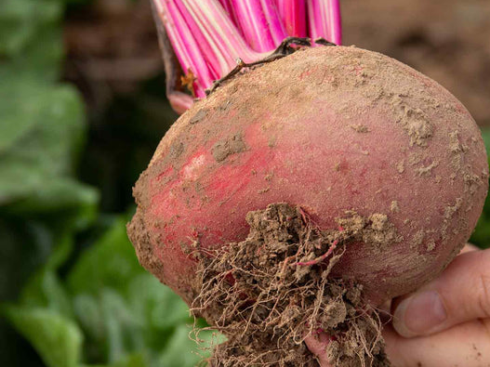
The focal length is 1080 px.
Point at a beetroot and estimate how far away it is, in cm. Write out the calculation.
Location: (320, 169)
Edges: (139, 180), (484, 158)
Size in pixels = sqrt((484 - 139)^2 + (180 - 158)^2) = 346 px
Physical size ≈ 10.3 cm
Distance from the camera = focal length * physical size / size in pixels = 1080 * 10.3 / 346 = 32.2 cm
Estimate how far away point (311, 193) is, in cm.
31.6
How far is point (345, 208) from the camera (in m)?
0.32
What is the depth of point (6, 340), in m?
0.47
